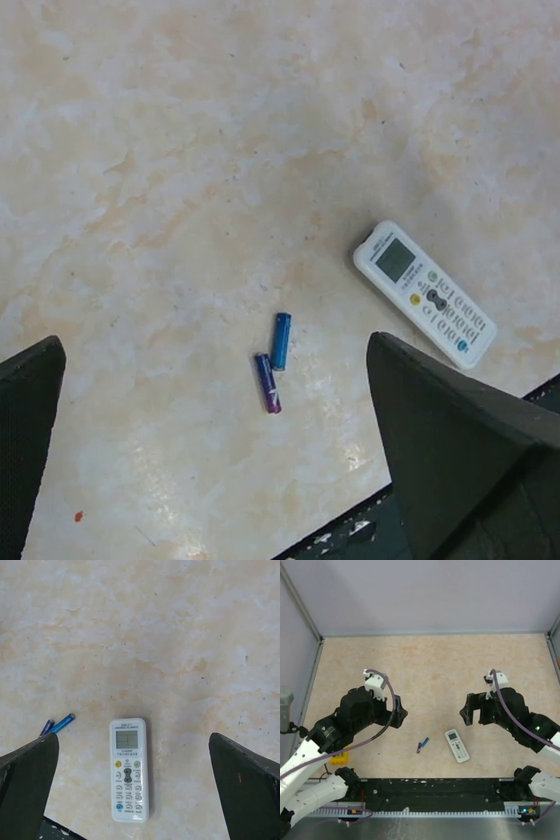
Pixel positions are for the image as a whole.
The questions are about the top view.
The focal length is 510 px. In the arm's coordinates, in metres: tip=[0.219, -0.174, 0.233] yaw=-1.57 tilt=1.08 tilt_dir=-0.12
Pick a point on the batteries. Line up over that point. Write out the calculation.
Batteries: pixel (281, 341)
Spot straight below the gripper: (151, 366)
Error right in the image ≈ 0.095 m
Error up in the image ≈ 0.019 m
Image right, in the arm's axes = (cos(yaw), sin(yaw)) = (cos(-1.57), sin(-1.57)) = (0.001, -1.000)
Image up, in the arm's axes = (-sin(yaw), cos(yaw)) = (1.000, 0.001)
Move = error right × image right + error up × image up = 0.095 × (0.001, -1.000) + 0.019 × (1.000, 0.001) = (0.019, -0.095) m
New position = tip + move = (0.219, -0.174) + (0.019, -0.095) = (0.238, -0.269) m
Length of the move = √(0.019² + (-0.095)²) = 0.097 m
Lined up to begin with (within 0.02 m)? 0.097 ≥ 0.02, so no
